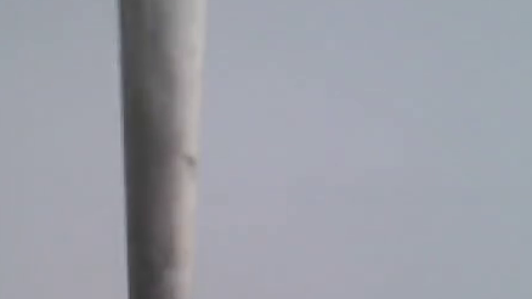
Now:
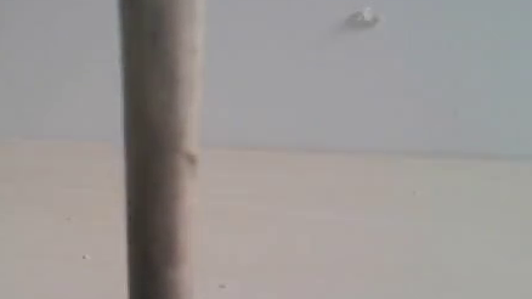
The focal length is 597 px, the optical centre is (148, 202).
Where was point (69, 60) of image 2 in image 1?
out of view
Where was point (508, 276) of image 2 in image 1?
out of view
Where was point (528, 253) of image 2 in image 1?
out of view
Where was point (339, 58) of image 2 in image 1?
[118, 256]
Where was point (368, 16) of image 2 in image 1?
hidden
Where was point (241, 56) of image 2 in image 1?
[1, 249]
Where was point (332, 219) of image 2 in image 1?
out of view
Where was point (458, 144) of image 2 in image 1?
out of view
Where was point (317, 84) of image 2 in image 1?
[98, 279]
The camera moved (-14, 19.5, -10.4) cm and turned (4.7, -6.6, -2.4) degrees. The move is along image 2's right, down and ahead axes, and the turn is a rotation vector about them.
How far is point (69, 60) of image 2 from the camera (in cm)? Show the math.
In image 1: out of view, so can't triangulate
Depth: about 57.2 cm
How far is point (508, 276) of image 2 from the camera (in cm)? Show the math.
In image 1: out of view, so can't triangulate
Depth: about 39.4 cm
